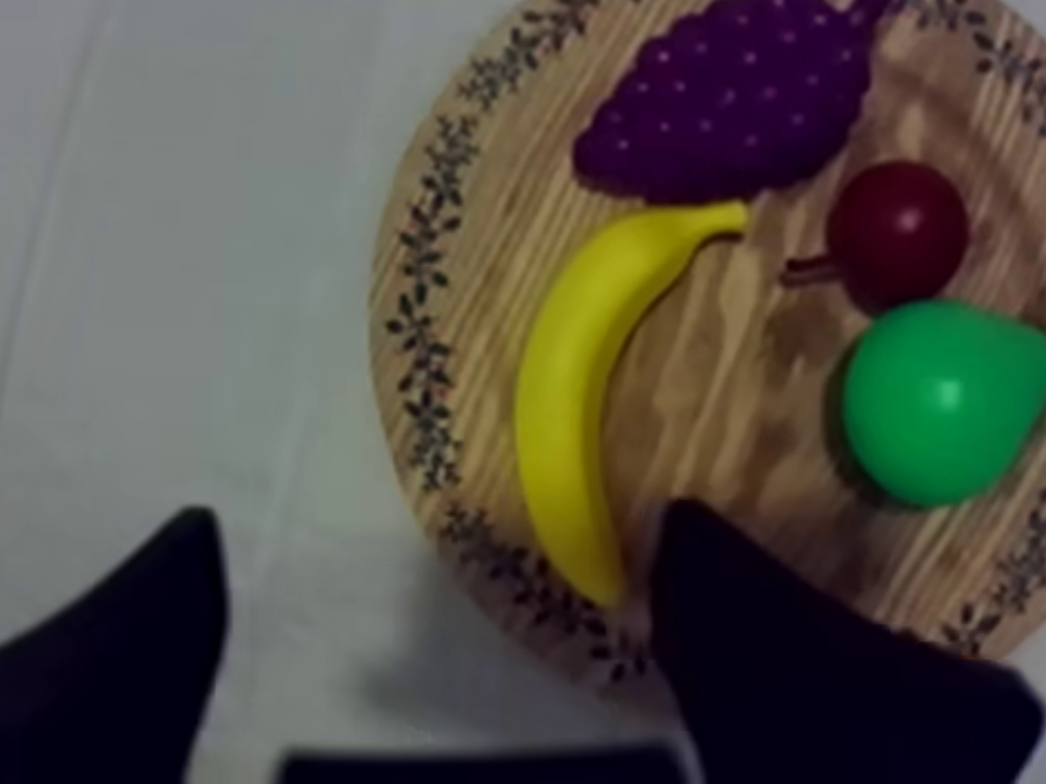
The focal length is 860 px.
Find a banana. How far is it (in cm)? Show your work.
Position in the image: (627, 265)
Opposite edges: (547, 557), (661, 209)
Size in the image = sqrt((661 - 547)^2 + (557 - 209)^2) = 366 px
True size: about 13.7 cm
Depth = focal length * true size / size in the image = 860 * 13.7 / 366 = 32.2 cm
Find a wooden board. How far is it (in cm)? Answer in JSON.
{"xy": [960, 574], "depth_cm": 27.7}
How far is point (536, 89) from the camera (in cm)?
34.4
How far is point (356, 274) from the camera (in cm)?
38.0
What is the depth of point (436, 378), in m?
0.355
